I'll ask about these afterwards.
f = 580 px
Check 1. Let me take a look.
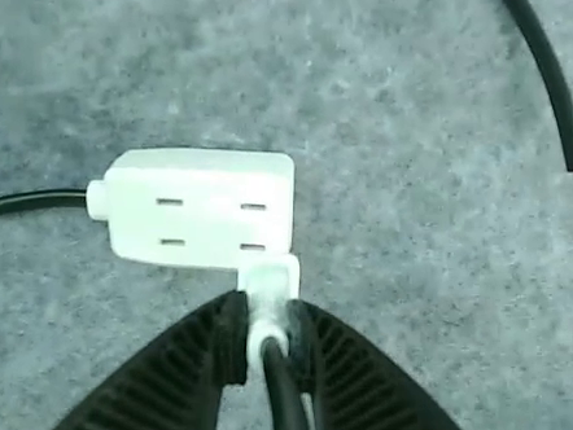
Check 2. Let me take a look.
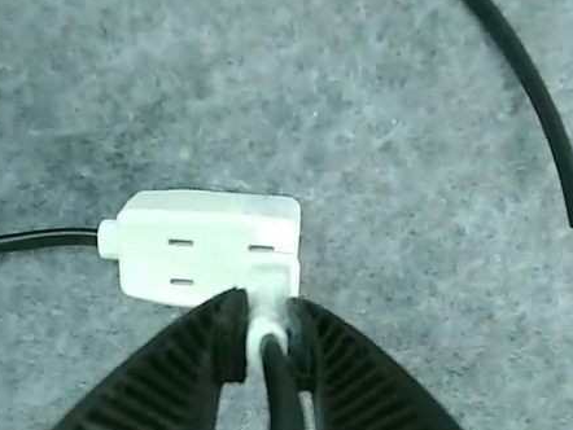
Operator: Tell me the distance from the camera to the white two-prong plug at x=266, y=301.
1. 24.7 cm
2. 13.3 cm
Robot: 2
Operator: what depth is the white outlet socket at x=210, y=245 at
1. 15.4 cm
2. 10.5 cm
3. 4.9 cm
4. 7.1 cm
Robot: 1
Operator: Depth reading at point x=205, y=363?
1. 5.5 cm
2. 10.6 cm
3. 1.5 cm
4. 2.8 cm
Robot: 2
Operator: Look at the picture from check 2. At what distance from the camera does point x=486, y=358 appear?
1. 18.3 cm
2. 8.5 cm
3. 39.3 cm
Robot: 1
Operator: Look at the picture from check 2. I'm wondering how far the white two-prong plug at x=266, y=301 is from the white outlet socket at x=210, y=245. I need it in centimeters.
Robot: 2.9 cm.
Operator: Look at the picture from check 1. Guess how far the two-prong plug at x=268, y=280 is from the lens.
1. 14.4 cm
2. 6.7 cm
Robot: 1
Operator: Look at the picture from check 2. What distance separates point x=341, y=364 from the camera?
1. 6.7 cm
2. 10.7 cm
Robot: 2
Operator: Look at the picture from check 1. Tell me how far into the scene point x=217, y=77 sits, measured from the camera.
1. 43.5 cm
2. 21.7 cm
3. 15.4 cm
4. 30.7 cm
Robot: 3
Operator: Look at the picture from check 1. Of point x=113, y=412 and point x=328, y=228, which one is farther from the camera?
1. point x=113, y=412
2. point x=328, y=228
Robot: 2
